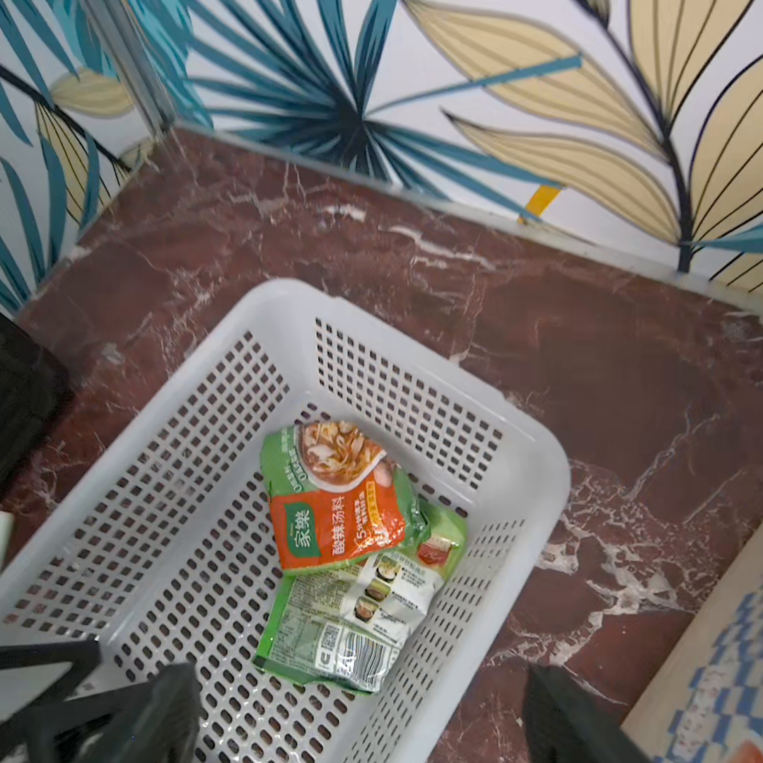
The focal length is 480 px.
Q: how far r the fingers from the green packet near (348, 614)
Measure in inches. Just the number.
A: 10.6
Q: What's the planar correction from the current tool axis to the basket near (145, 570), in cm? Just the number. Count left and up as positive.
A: +17.4, -18.8
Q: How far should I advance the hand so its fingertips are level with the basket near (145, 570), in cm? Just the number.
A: 23.0
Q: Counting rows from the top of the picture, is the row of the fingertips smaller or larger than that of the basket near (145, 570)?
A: larger
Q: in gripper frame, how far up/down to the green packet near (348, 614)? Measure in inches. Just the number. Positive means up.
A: -7.4
